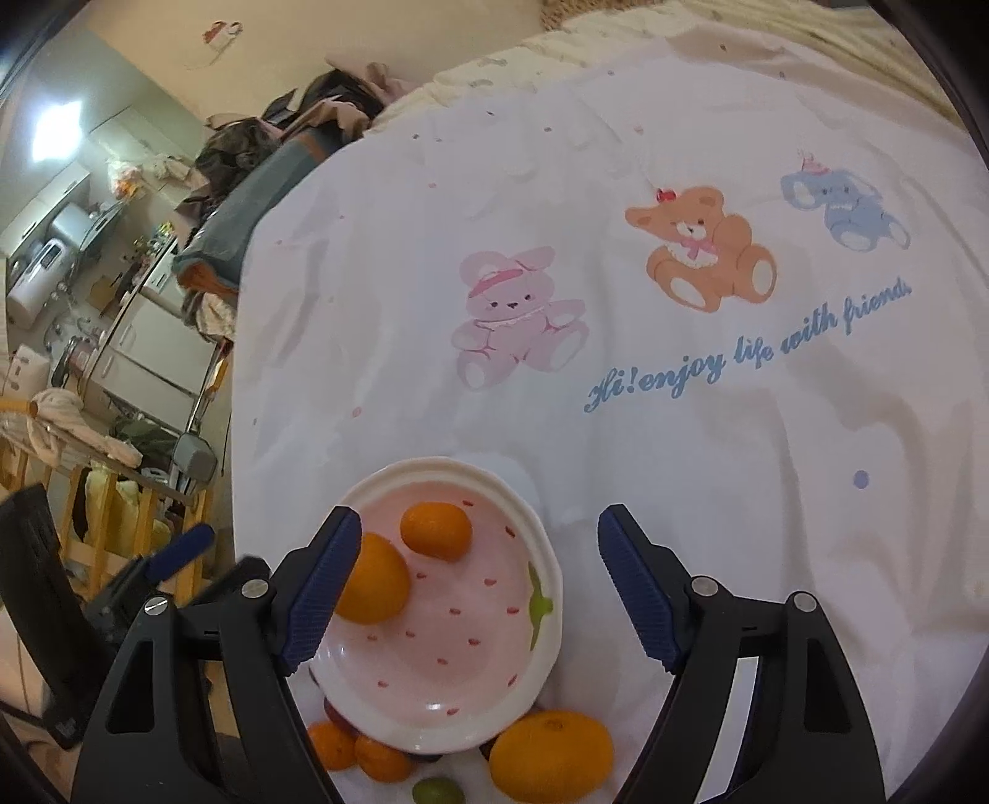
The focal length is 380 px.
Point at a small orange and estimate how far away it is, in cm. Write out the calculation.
Position in the image: (434, 529)
Opposite edges: (401, 519), (471, 538)
Size in pixels = sqrt((471 - 401)**2 + (538 - 519)**2) = 73 px
Physical size ~ 4.5 cm
Distance = focal length * physical size / size in pixels = 380 * 4.5 / 73 = 23.4 cm
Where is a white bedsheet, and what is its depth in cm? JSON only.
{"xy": [791, 453], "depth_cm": 15.3}
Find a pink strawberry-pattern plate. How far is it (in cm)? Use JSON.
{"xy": [441, 676], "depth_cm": 20.1}
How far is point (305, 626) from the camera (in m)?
0.070
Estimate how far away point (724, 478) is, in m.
0.171
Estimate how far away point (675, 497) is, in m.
0.181
